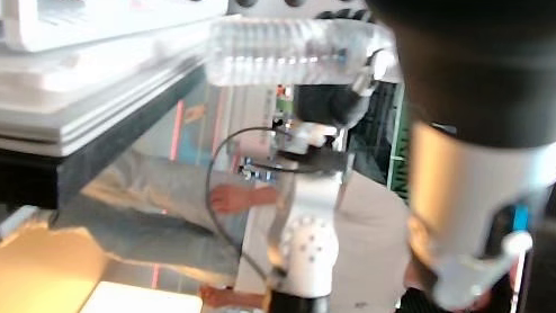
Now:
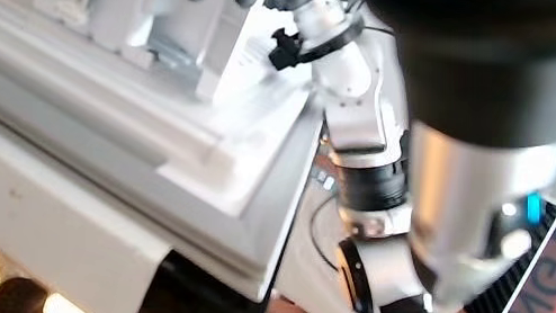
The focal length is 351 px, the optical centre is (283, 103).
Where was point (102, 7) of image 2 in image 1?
out of view
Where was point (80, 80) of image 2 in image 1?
out of view
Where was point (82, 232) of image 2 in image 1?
out of view
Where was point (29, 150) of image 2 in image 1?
out of view
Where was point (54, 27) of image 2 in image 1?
out of view
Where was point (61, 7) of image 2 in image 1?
out of view
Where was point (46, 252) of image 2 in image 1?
out of view
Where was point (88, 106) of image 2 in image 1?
out of view
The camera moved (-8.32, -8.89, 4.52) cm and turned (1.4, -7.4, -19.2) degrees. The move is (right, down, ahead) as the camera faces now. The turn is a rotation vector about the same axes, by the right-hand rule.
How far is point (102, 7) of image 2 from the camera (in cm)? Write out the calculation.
Match in image 1: out of view, so can't triangulate
Estimated depth: about 25.5 cm
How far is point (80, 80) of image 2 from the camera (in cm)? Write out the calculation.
Match in image 1: out of view, so can't triangulate
Estimated depth: about 22.1 cm
